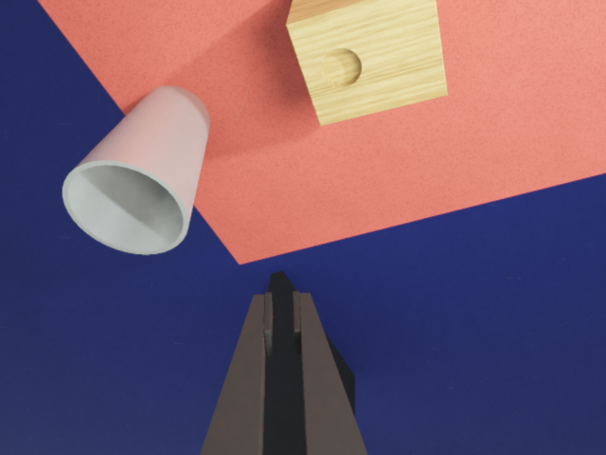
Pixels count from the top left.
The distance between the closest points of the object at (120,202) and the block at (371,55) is 0.083 metres.
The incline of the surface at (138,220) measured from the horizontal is 84 degrees.
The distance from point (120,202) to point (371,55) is 0.184 metres.
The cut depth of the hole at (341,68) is 0.006 metres.
